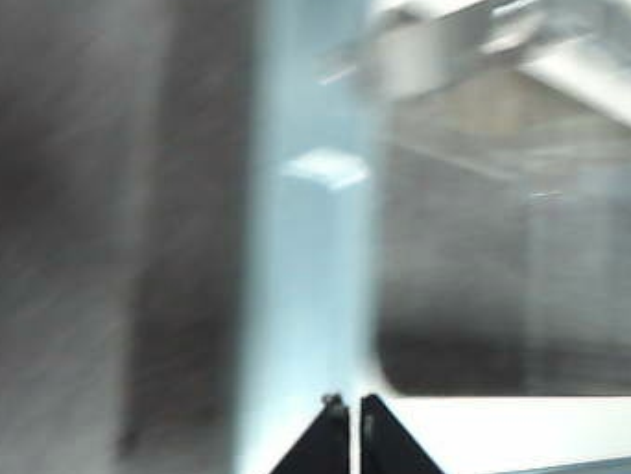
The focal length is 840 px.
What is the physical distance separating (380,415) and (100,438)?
0.080 meters

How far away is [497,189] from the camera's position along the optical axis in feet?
0.920

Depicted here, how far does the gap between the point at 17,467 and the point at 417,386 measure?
12.1cm

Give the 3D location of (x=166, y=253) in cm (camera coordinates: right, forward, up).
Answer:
(-3.2, 18.3, -0.4)

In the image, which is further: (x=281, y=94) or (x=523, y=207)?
(x=523, y=207)

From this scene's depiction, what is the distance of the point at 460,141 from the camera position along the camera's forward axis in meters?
0.265

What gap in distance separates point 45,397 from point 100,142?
0.051 m

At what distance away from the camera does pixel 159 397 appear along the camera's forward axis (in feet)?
0.590

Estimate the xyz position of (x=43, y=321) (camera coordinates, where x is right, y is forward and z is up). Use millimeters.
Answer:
(-51, 162, -16)

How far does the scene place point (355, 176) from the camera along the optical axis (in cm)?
16.6

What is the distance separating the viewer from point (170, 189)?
184 millimetres

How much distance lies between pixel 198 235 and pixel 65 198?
0.033m

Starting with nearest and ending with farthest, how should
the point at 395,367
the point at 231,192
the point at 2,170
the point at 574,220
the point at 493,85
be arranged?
1. the point at 2,170
2. the point at 231,192
3. the point at 395,367
4. the point at 493,85
5. the point at 574,220

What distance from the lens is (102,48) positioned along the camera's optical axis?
173 millimetres

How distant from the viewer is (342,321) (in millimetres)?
159

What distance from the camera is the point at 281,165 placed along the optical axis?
16.1 centimetres

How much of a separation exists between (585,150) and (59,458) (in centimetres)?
23.8

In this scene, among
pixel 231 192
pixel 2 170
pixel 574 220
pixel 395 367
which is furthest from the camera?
pixel 574 220

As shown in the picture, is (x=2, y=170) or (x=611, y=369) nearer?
(x=2, y=170)

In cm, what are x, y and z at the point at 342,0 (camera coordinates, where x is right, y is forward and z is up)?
(0.6, 17.9, 5.1)

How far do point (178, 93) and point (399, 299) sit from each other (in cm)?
9.1

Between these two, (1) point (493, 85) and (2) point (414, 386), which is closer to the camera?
(2) point (414, 386)

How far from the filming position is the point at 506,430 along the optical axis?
208mm
